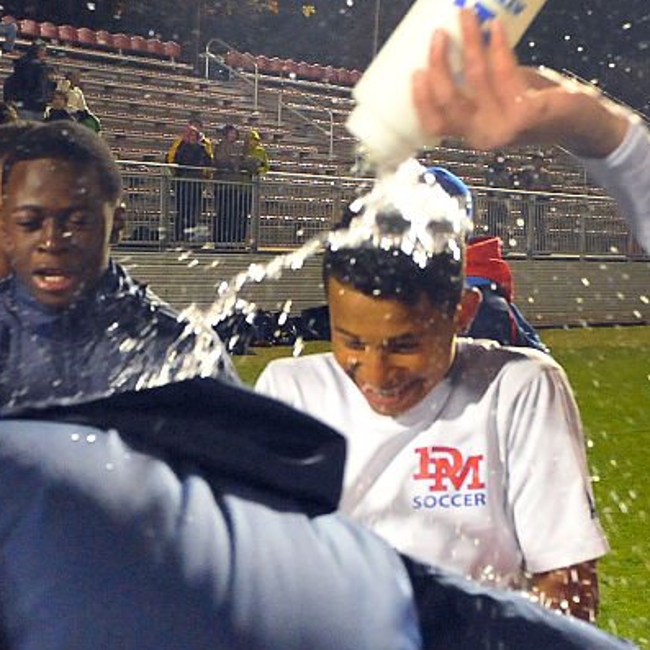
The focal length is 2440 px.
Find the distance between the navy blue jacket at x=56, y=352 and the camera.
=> 3.19 metres
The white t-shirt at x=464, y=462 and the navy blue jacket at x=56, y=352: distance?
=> 0.55 metres
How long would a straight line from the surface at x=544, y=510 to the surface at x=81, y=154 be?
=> 0.78 metres
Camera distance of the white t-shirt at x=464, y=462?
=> 3.23 metres
